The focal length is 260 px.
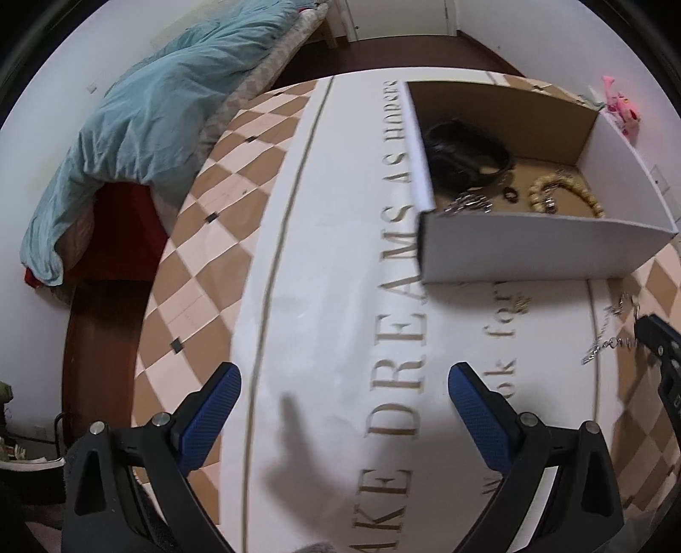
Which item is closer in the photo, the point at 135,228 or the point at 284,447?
the point at 284,447

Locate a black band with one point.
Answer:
(466,160)

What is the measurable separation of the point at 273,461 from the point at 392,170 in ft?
0.739

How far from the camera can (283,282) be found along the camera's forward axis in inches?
6.90

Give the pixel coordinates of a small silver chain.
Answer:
(468, 204)

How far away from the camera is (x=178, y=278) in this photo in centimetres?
20.4

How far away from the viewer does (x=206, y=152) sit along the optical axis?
339 millimetres

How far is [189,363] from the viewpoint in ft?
0.560

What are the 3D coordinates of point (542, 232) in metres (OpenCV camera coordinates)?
(0.085, -0.025, 0.086)

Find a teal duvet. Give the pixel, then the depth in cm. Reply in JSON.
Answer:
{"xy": [149, 128], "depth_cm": 21.9}

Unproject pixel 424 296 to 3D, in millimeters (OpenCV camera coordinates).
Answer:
(48, 4, 150)

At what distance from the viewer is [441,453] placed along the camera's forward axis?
11.5cm

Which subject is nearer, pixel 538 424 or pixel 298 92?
pixel 538 424

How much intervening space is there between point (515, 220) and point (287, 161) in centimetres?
21.0

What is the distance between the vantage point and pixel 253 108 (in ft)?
0.993

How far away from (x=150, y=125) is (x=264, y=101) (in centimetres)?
17.1

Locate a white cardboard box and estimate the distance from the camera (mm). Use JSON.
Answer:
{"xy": [545, 249], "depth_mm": 99}

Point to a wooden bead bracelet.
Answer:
(566, 192)

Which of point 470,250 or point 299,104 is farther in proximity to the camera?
point 299,104

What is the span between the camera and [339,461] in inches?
4.93

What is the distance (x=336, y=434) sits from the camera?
13.2cm

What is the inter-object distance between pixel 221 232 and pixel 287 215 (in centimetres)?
6.5
